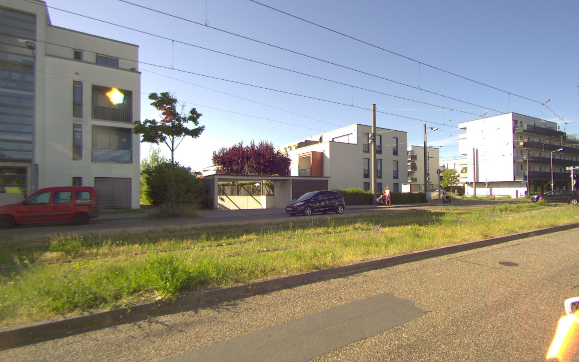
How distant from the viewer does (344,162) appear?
3391cm

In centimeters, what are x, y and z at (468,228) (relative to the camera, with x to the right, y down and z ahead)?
(510, 126, 856)

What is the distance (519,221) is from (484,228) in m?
2.23

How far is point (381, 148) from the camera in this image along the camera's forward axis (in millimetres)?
37528

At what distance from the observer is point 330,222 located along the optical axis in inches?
452

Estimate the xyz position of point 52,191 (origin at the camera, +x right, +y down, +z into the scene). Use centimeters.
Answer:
(-1087, 37, 1347)

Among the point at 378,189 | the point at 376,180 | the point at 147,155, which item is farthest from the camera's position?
the point at 147,155

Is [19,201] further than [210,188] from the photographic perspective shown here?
No

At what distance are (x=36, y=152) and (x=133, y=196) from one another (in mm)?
6103

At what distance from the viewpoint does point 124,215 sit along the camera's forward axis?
15879mm

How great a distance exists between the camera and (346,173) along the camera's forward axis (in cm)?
3403

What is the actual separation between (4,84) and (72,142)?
4.71 m

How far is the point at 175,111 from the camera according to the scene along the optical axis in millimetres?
15800

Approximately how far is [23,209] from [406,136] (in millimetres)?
39635

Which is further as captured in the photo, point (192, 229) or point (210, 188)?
point (210, 188)

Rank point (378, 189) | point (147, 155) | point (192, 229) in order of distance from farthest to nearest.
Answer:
point (147, 155) > point (378, 189) > point (192, 229)

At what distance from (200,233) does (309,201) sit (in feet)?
28.8

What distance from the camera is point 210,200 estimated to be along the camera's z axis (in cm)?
2288

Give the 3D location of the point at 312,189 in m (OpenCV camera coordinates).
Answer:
(1.85, 0.57, 26.81)

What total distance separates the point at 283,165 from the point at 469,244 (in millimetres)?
26279

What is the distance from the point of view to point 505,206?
64.1ft

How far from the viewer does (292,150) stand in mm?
39196

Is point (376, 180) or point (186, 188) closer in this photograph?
point (186, 188)
